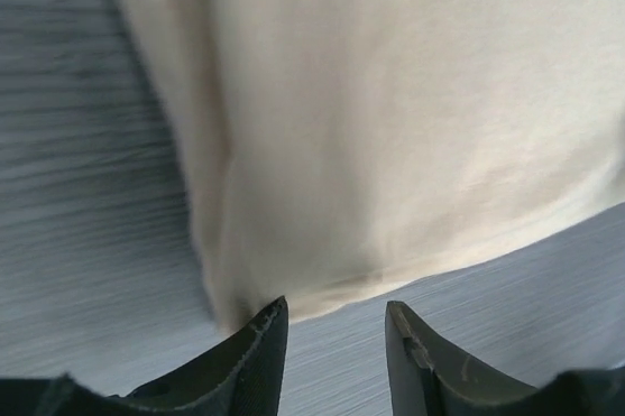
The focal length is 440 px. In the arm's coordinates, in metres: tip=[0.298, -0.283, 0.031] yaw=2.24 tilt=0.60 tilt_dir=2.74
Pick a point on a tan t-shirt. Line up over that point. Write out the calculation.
Tan t-shirt: pixel (380, 135)
Going straight down, the gripper lands at: (315, 280)
Offset right in the picture ≈ 0.025 m
Offset up in the picture ≈ 0.051 m
Picture right, in the arm's axes = (cos(yaw), sin(yaw)) = (cos(2.24), sin(2.24)) = (-0.620, 0.784)
Picture up, in the arm's axes = (-sin(yaw), cos(yaw)) = (-0.784, -0.620)
Move = offset right × picture right + offset up × picture up = 0.025 × (-0.620, 0.784) + 0.051 × (-0.784, -0.620) = (-0.055, -0.012) m
New position = tip + move = (0.298, -0.283) + (-0.055, -0.012) = (0.243, -0.295) m
Distance to move = √((-0.055)² + (-0.012)²) = 0.056 m
Lined up before the move (within 0.02 m)? 0.056 ≥ 0.02, so no
